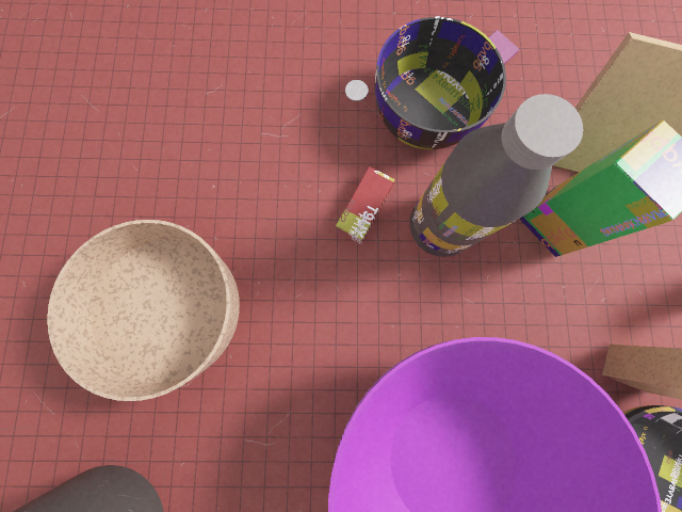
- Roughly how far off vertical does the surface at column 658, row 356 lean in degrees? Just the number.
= 0
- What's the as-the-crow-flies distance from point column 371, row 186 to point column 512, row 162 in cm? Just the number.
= 14.1
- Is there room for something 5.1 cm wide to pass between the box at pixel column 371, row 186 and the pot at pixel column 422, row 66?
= no
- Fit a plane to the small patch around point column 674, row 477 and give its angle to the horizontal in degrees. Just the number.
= 0
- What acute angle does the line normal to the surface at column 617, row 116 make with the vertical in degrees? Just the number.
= 65
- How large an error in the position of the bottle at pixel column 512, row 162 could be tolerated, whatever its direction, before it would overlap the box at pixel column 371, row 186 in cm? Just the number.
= 2.5
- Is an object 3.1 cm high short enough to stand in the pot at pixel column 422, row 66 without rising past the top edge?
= yes
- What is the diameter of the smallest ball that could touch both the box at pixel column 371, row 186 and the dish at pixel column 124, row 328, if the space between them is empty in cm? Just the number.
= 9.1
